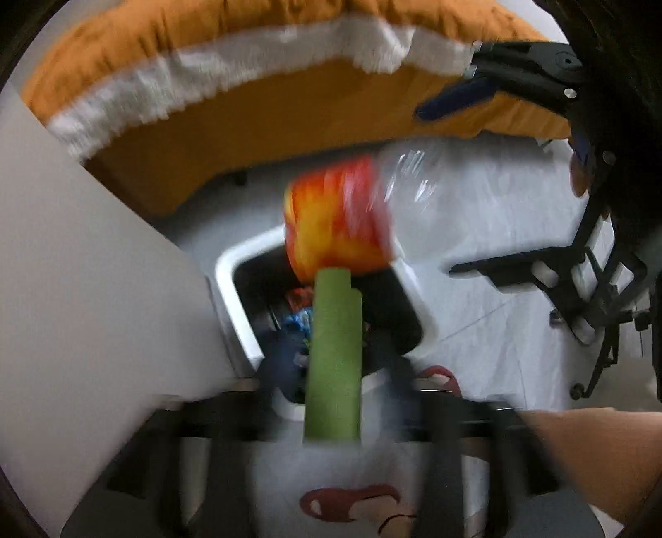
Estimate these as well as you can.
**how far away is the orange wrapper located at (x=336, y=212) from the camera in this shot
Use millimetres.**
138 millimetres.

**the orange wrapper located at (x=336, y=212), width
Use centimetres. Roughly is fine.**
6 centimetres.

